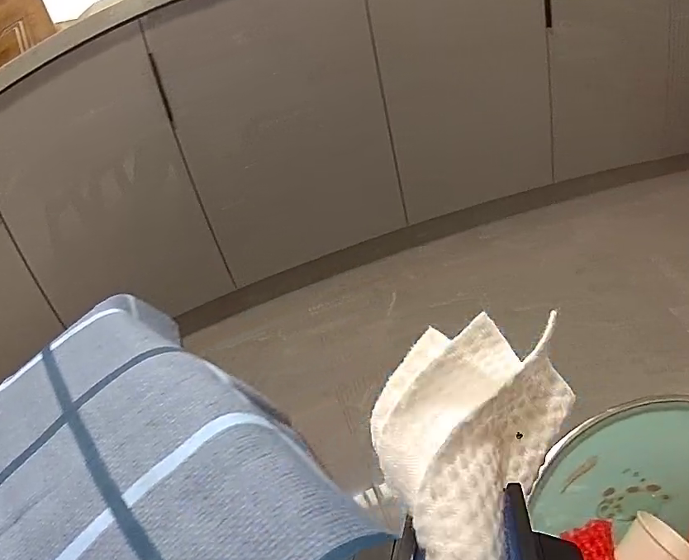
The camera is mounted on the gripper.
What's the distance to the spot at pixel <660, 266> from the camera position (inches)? 39.3 inches
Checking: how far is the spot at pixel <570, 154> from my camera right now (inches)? 47.2 inches
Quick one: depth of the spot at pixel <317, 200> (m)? 1.121 meters
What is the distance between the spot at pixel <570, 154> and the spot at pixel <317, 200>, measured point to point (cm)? 64.8 centimeters
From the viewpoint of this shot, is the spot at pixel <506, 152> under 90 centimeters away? no
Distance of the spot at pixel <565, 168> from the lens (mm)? 1222 millimeters
